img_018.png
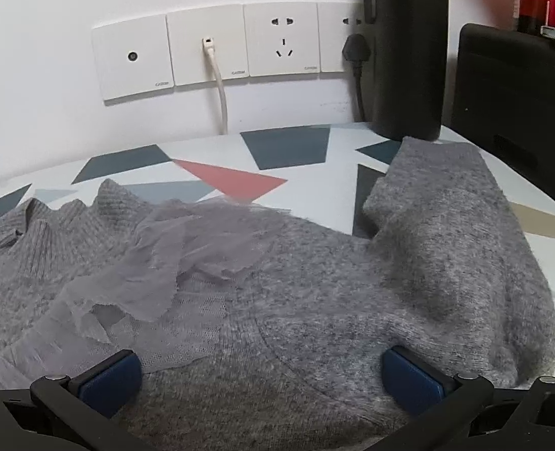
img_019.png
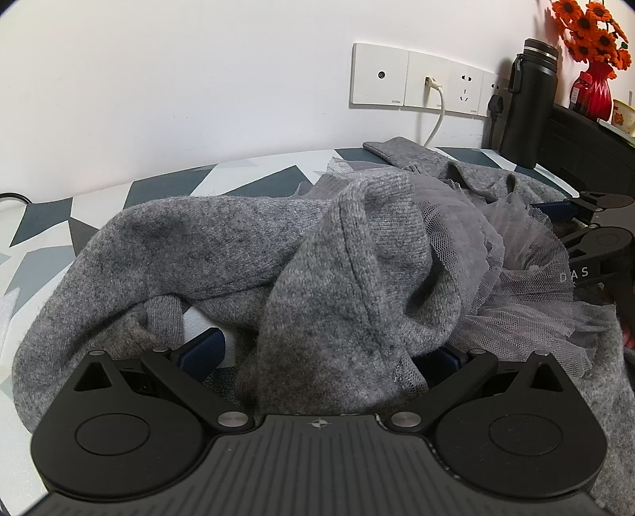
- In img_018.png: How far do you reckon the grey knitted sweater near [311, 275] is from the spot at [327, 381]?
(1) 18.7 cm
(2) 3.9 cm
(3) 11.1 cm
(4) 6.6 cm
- (4)
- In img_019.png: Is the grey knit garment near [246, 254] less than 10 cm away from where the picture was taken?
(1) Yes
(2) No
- (2)
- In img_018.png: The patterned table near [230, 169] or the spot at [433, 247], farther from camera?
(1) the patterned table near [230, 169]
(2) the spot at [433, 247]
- (1)
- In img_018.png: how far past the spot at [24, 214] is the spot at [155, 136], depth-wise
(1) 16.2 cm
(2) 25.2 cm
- (1)
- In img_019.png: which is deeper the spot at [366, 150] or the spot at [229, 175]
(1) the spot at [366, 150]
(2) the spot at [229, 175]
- (1)
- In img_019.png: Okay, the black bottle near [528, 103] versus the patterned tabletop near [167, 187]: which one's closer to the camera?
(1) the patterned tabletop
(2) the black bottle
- (1)
